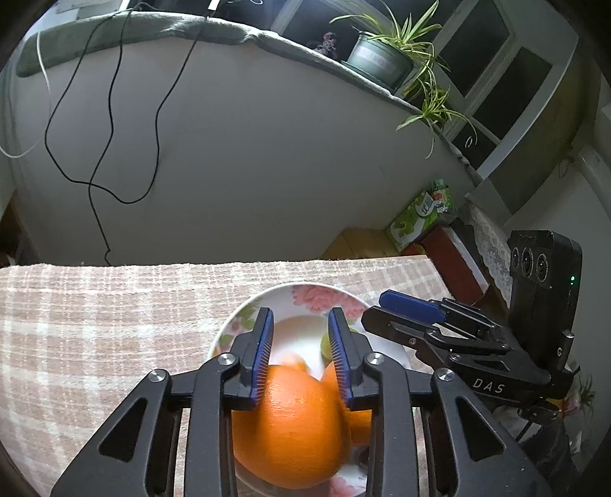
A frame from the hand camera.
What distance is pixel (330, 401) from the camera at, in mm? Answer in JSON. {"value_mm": 98}
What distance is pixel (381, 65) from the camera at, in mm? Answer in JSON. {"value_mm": 376}
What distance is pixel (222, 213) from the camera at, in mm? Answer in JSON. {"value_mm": 527}
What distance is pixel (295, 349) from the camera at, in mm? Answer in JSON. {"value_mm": 180}
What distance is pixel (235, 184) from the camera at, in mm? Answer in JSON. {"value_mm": 473}
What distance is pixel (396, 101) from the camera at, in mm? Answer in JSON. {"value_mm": 416}
